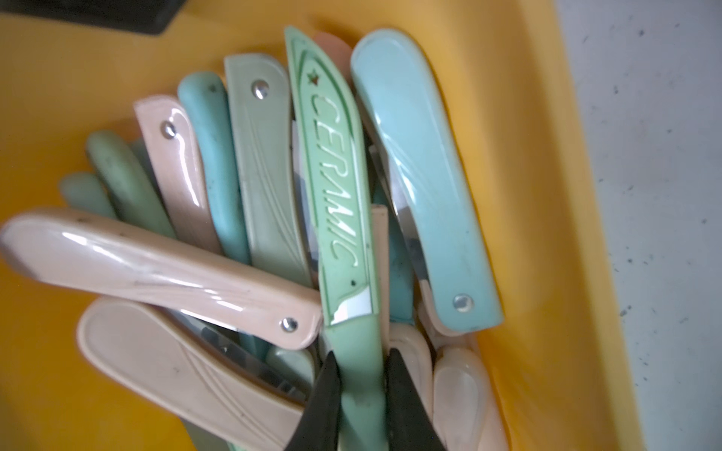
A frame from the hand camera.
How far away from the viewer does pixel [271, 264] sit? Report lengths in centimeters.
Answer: That's 9.1 centimeters.
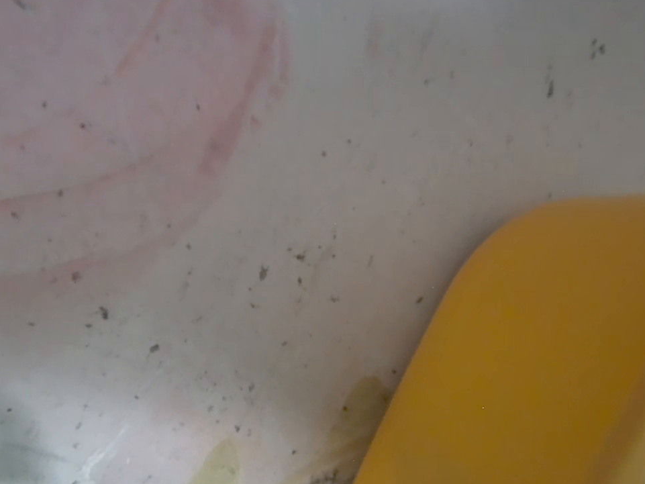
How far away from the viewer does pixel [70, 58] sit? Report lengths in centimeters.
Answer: That's 8.8 centimeters.
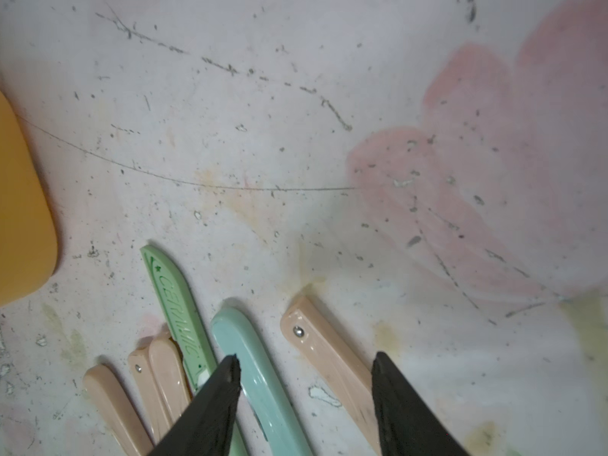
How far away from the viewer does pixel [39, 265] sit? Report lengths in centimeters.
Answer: That's 16.6 centimeters.
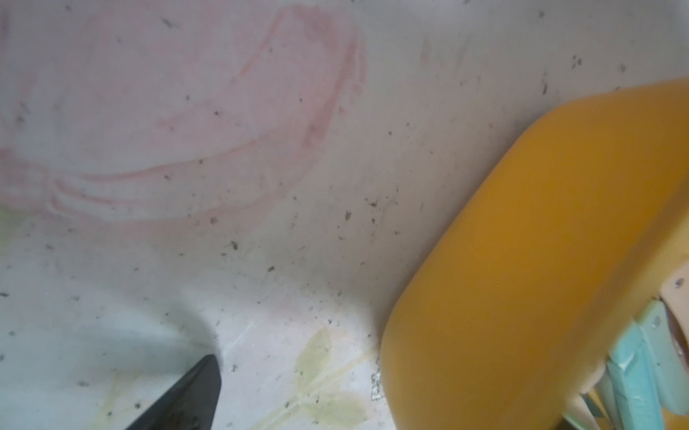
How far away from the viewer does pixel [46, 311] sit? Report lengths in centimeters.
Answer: That's 8.4 centimeters.
